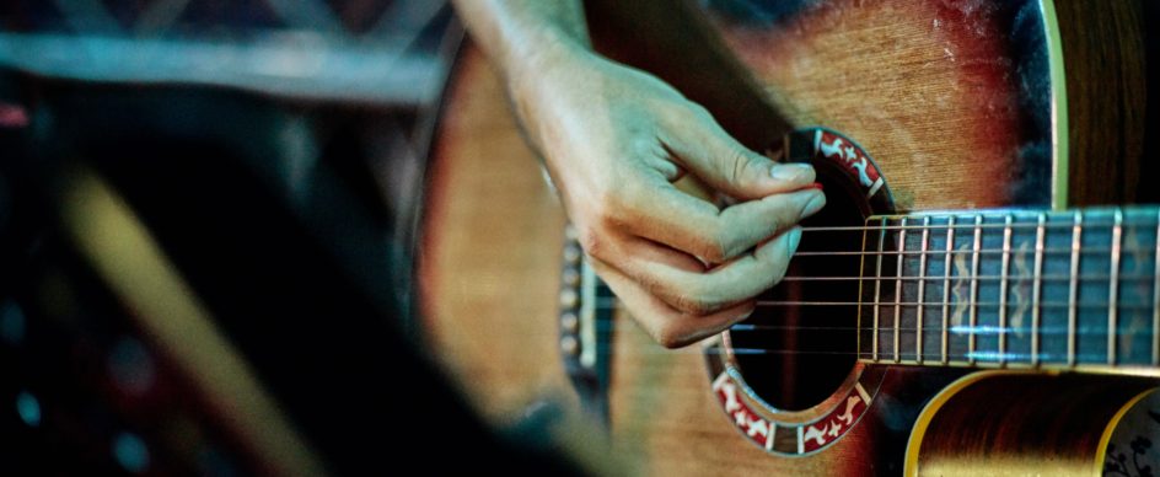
which one is more distant the sound hole at (807,307) or the fret wire at (1113,288)

the sound hole

Camera distance of the point at (662,159), in inches?

24.4 inches

Is the point at (610,236) nearer to the point the photo was taken from than the point at (309,294)? Answer yes or no.

yes

Find the depth of the point at (984,10). Report lengths in inches.

22.7 inches

